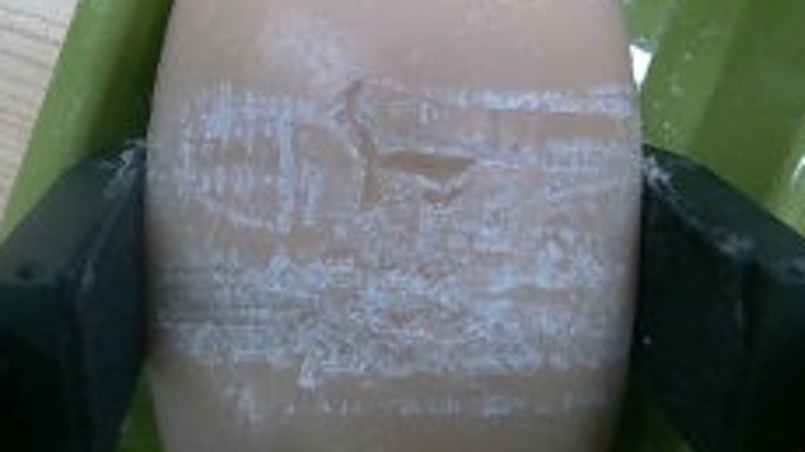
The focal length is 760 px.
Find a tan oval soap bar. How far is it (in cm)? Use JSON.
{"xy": [393, 183], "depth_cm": 7.2}
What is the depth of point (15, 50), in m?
0.123
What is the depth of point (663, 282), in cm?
8.1
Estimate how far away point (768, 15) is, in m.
0.110
